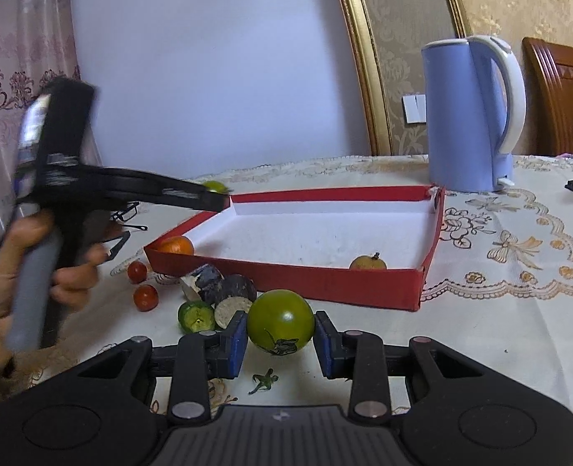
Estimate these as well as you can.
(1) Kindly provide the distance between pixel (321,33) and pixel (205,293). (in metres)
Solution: 1.037 metres
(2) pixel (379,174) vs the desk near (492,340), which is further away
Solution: pixel (379,174)
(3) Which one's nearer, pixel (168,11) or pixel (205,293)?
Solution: pixel (205,293)
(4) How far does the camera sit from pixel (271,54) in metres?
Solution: 1.007 metres
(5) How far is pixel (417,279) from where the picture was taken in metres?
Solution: 0.202 metres
